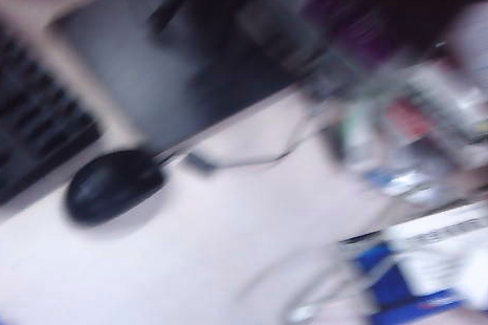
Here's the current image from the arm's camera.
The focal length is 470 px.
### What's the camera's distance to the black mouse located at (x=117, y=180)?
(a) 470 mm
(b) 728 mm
a

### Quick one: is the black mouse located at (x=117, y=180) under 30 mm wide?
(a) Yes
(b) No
b

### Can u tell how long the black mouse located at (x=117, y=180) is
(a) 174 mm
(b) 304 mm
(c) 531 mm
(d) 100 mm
d

